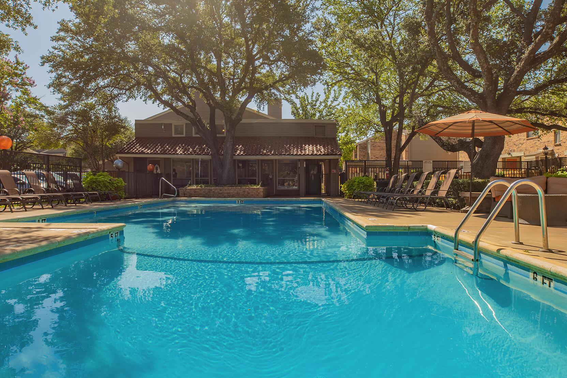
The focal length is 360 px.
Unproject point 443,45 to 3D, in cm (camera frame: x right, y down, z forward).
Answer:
(696, -627, 1573)

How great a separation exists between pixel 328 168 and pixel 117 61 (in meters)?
12.1

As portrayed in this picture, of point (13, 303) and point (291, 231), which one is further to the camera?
point (291, 231)

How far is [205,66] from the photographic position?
18238mm

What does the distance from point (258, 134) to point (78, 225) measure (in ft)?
54.8

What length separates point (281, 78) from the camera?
58.6 ft

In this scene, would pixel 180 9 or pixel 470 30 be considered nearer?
pixel 470 30

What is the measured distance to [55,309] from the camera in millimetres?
3483

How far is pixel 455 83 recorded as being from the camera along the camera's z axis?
11.9 metres

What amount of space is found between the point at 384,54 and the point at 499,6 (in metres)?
5.91

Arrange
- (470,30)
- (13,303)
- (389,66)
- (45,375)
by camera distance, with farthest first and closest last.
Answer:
(389,66) → (470,30) → (13,303) → (45,375)

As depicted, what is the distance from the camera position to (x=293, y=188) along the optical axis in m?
22.1

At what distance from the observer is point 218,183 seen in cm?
1919

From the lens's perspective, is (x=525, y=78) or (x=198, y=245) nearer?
(x=198, y=245)

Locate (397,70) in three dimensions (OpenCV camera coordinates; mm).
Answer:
(5411, -5645, 17212)

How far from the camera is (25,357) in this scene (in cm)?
254

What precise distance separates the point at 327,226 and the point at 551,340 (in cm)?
649

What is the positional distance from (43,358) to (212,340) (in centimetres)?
115

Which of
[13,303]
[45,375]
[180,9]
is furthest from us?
[180,9]

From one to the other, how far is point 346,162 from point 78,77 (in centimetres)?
1430

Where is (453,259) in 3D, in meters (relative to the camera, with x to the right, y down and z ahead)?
(2.44, 1.01, 5.25)

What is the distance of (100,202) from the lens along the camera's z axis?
551 inches

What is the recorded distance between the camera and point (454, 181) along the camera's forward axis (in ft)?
37.6
